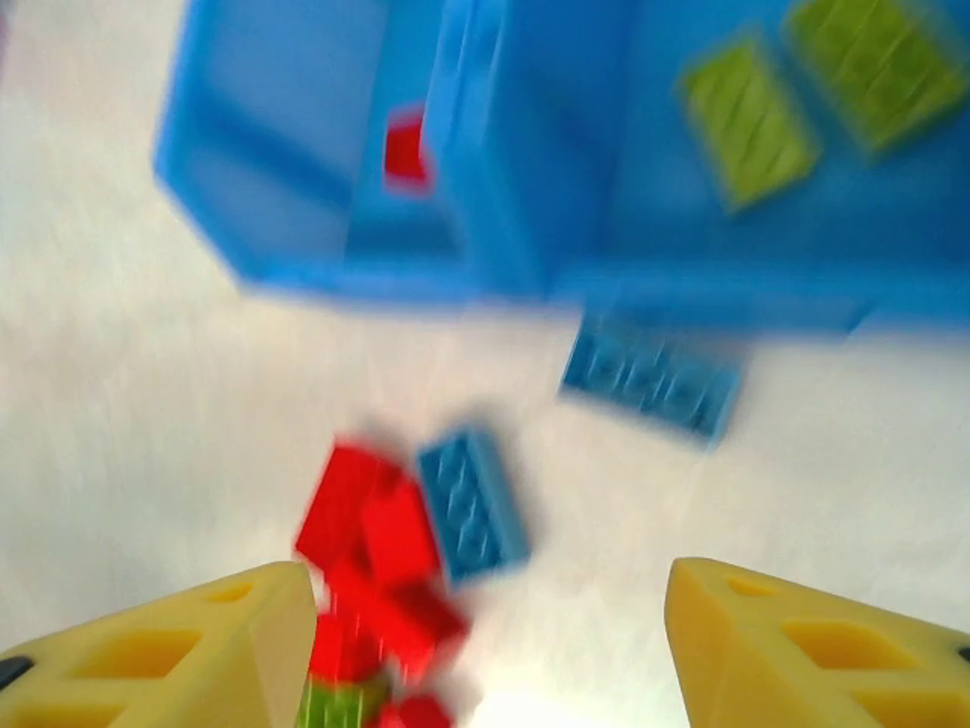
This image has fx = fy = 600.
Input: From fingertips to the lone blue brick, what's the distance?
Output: 15.4 centimetres
